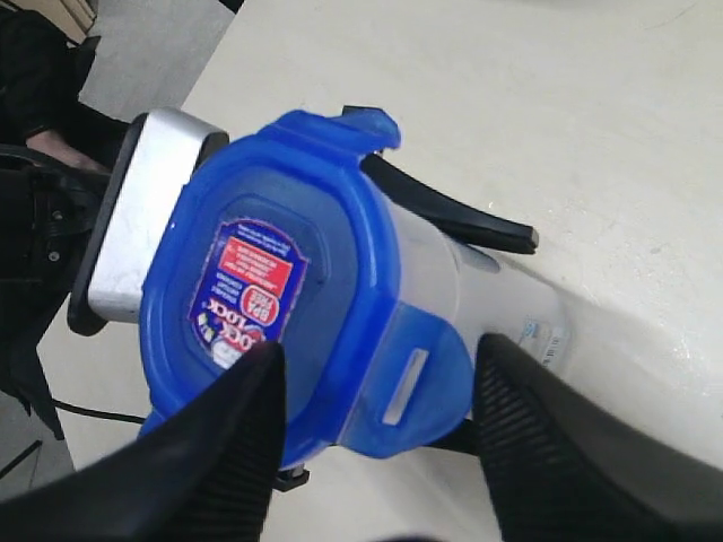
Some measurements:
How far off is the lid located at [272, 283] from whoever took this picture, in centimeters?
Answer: The lid located at [272, 283] sits about 14.4 cm away.
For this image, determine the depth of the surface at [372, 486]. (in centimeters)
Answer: That's 31.8 cm.
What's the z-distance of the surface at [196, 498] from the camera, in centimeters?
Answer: Estimated at 6.2 cm.
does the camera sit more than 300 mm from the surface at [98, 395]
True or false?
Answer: true
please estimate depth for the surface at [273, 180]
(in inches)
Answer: Roughly 6.0 in from the viewpoint.
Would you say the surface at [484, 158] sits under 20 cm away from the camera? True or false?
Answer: false
